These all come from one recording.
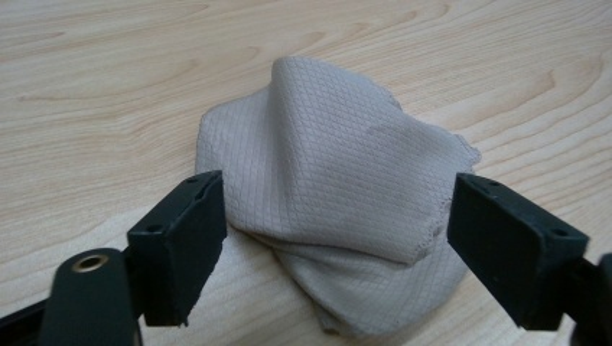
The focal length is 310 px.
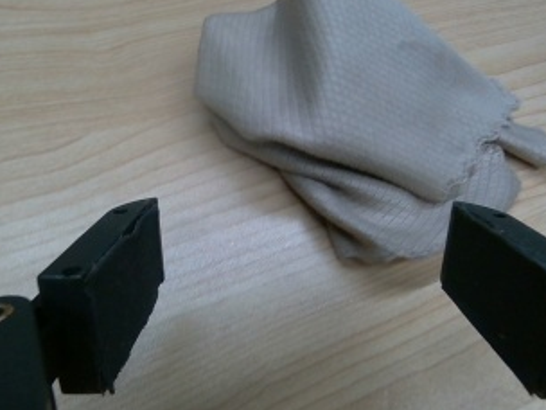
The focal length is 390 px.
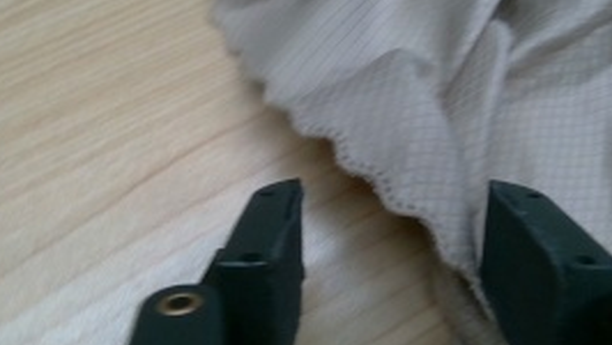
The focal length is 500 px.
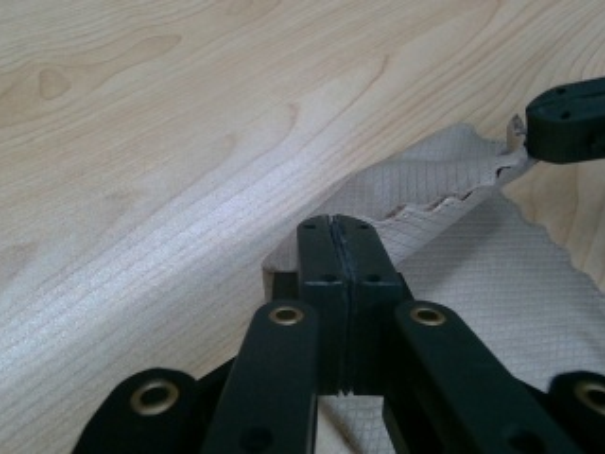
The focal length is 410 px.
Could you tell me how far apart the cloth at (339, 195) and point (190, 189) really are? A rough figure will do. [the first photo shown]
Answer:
It comes to 62 mm.
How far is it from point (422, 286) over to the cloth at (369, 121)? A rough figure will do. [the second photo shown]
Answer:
That's roughly 58 mm.
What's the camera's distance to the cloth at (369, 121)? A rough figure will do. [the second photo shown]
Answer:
It's about 134 mm away.
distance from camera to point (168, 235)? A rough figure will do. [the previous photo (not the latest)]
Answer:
123 mm from the camera.
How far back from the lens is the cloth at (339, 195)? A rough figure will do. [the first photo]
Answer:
126 mm or so.
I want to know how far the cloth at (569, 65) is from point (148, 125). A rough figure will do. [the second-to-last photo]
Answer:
Looks like 117 mm.
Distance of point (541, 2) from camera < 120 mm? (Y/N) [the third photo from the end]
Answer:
N
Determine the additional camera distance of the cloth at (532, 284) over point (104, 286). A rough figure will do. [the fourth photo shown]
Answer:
By about 40 mm.
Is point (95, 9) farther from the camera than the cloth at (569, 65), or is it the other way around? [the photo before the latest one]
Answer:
My answer is point (95, 9).
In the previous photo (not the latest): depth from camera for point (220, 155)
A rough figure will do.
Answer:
Roughly 134 mm from the viewpoint.
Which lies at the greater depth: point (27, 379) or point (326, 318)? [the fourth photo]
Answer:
The farther one is point (27, 379).
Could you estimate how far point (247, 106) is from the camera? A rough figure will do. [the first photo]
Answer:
It's roughly 149 mm from the lens.
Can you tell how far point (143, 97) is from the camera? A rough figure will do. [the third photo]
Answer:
145 mm from the camera.
